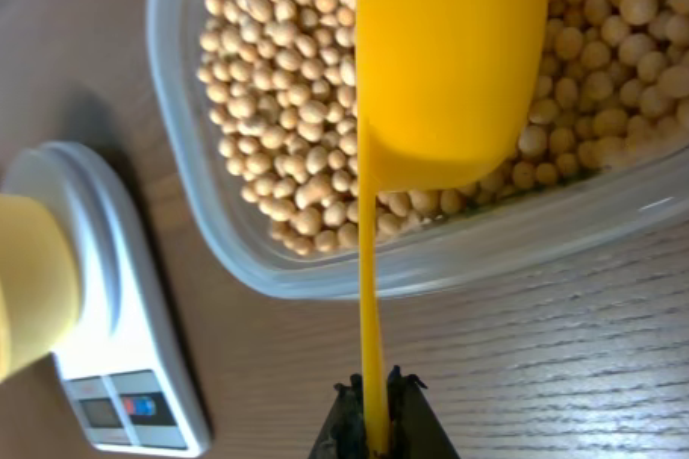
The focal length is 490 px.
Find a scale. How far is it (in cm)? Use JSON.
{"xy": [124, 380], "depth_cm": 32.0}
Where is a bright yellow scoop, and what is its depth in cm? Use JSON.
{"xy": [448, 31], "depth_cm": 9.3}
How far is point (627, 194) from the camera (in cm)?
8.6
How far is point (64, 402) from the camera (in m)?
0.45
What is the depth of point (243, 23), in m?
0.14
